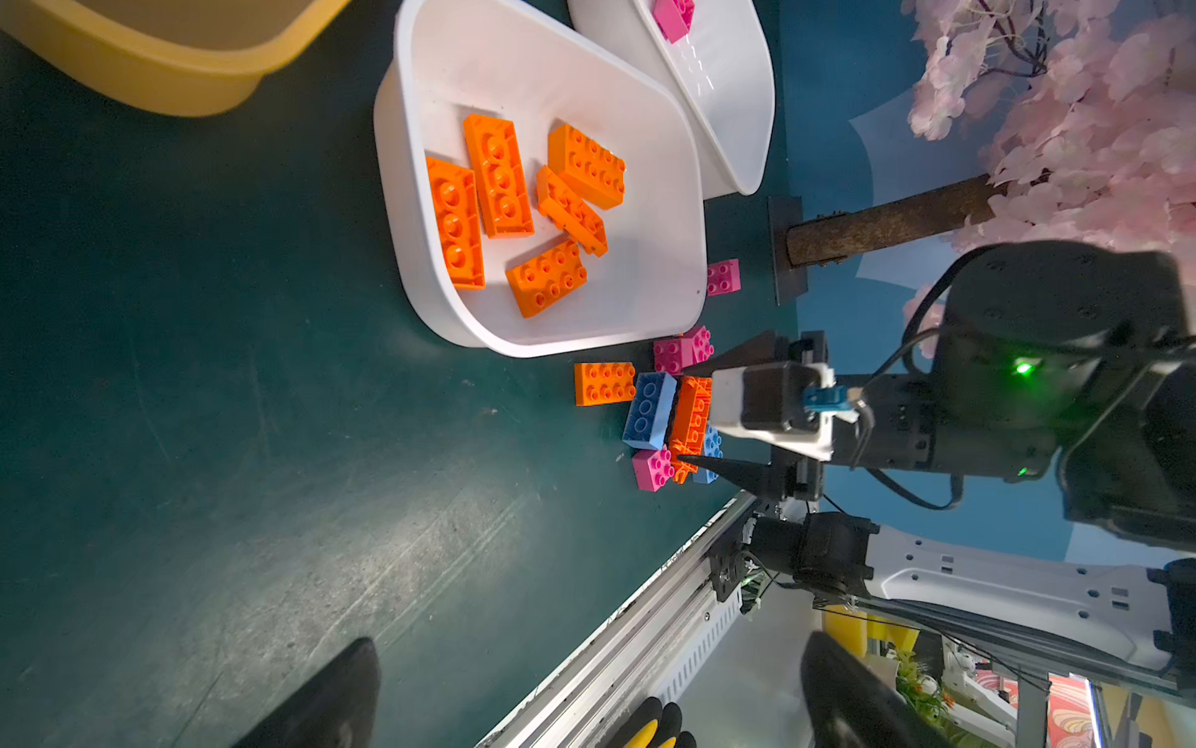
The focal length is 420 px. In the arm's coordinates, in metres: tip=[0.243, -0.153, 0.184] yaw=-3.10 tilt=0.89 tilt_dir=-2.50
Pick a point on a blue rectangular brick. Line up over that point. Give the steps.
Blue rectangular brick: pixel (650, 411)
Where the gripper would land: (345, 516)
Error right in the image ≈ 0.236 m
Error up in the image ≈ 0.048 m
Image right, in the arm's axes = (cos(yaw), sin(yaw)) = (cos(-3.10), sin(-3.10)) = (-0.999, -0.042)
Image up, in the arm's axes = (-sin(yaw), cos(yaw)) = (0.042, -0.999)
Move = error right × image right + error up × image up = 0.236 × (-0.999, -0.042) + 0.048 × (0.042, -0.999) = (-0.234, -0.058) m
Target = tip + move = (0.243, -0.153) + (-0.234, -0.058) = (0.009, -0.211) m
Distance to move = √((-0.234)² + (-0.058)²) = 0.241 m
Already lined up (within 0.02 m)? 0.241 ≥ 0.02, so no
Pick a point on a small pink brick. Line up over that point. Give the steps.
Small pink brick: pixel (724, 271)
Where the gripper would land: (345, 516)
Error right in the image ≈ 0.371 m
Error up in the image ≈ 0.193 m
Image right, in the arm's axes = (cos(yaw), sin(yaw)) = (cos(-3.10), sin(-3.10)) = (-0.999, -0.042)
Image up, in the arm's axes = (-sin(yaw), cos(yaw)) = (0.042, -0.999)
Move = error right × image right + error up × image up = 0.371 × (-0.999, -0.042) + 0.193 × (0.042, -0.999) = (-0.363, -0.208) m
Target = tip + move = (0.243, -0.153) + (-0.363, -0.208) = (-0.120, -0.361) m
Distance to move = √((-0.363)² + (-0.208)²) = 0.418 m
Already lined up (within 0.02 m)? 0.418 ≥ 0.02, so no
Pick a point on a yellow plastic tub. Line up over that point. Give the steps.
Yellow plastic tub: pixel (180, 58)
Where the gripper would land: (345, 516)
Error right in the image ≈ -0.061 m
Error up in the image ≈ 0.150 m
Image right, in the arm's axes = (cos(yaw), sin(yaw)) = (cos(-3.10), sin(-3.10)) = (-0.999, -0.042)
Image up, in the arm's axes = (-sin(yaw), cos(yaw)) = (0.042, -0.999)
Move = error right × image right + error up × image up = -0.061 × (-0.999, -0.042) + 0.150 × (0.042, -0.999) = (0.067, -0.147) m
Target = tip + move = (0.243, -0.153) + (0.067, -0.147) = (0.310, -0.300) m
Distance to move = √(0.067² + (-0.147)²) = 0.162 m
Already lined up (within 0.02 m)? 0.162 ≥ 0.02, so no
